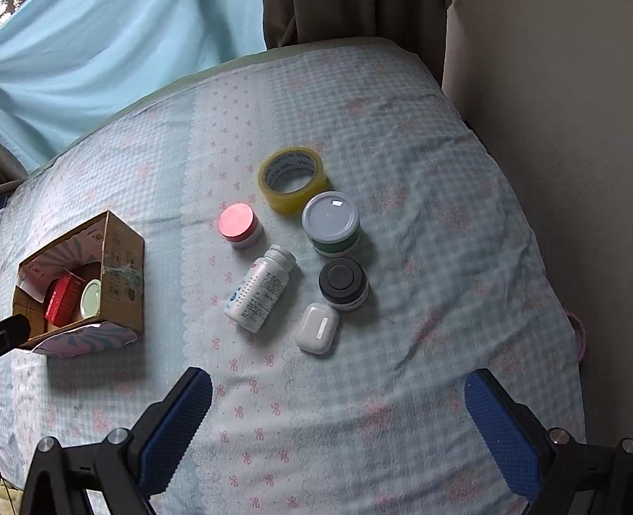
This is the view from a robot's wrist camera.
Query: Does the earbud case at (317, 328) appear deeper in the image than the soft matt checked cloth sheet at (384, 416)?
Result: Yep.
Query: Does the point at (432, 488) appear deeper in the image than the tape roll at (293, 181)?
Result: Nope.
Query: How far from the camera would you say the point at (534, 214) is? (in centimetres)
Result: Looks like 50.0 cm.
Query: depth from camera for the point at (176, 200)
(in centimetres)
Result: 47.1 cm.
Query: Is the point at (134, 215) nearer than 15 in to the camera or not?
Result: Nope.
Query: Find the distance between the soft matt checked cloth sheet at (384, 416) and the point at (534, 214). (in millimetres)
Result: roughly 512 mm
